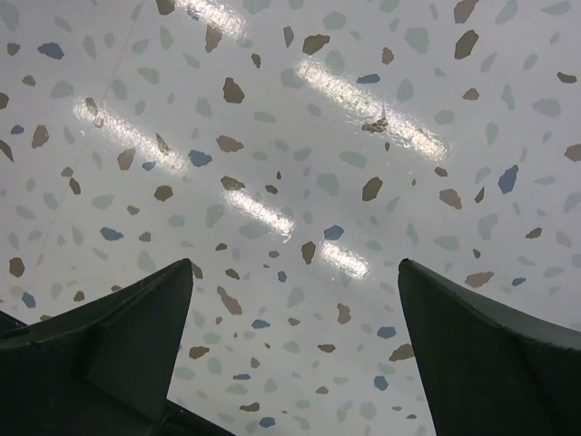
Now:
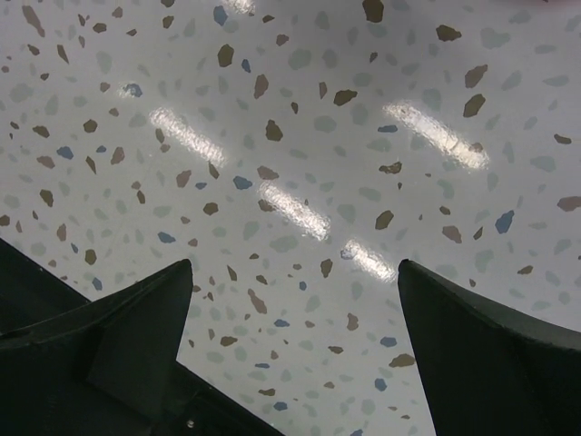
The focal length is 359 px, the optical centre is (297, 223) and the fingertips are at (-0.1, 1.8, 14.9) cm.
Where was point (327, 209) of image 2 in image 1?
[304, 181]
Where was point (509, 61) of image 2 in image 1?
out of view
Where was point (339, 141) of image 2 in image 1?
[312, 98]
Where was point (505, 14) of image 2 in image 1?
out of view
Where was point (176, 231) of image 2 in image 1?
[123, 224]
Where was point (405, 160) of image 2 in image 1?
[391, 115]
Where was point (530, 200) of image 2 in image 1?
[535, 151]
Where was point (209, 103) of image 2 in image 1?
[150, 61]
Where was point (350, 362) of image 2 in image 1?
[345, 361]
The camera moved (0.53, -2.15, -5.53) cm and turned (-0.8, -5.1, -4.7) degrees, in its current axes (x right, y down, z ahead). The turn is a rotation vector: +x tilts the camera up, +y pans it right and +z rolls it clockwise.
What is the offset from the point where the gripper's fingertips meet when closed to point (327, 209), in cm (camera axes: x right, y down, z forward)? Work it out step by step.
Same point in image 1: (304, 181)
Lens distortion: small
Corrected for the turn = (304, 181) rotated by (0.8, 5.1, 4.7) degrees = (340, 178)
Shift in y = 178 - 209 = -31 px
Pixels from centre = 178 - 223 = -45 px
Depth = (focal length * move down - pixels from centre * move ahead) / shift = (359 * (-2.15) - (-45) * (-5.53)) / (-31) = (-771.85 - 248.85) / (-31) = -1020.7 / (-31) = 32.9 cm
Right of the camera = (x - centre x) * depth / focal length = (327 - 297) * 32.9 / 359 = 2.7 cm
Down from the camera = (y - centre y) * depth / focal length = (209 - 223) * 32.9 / 359 = -1.3 cm
Offset = (right, down, depth) - fingertips = (2.7, -1.3, 32.9) - (-0.1, 1.8, 14.9) = (2.8, -3.1, 18.0) cm
Between the fingers? no
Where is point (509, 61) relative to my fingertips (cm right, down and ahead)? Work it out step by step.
Same point in image 1: out of view, so can't triangulate
Estimated depth ~ 27.8 cm
Right of the camera ~ 16.7 cm
Down from the camera ~ -12.8 cm
Offset = (right, down, depth) - fingertips = (16.7, -12.8, 27.8) - (-0.1, 1.8, 14.9) = (16.8, -14.6, 12.9) cm
Between the fingers? no
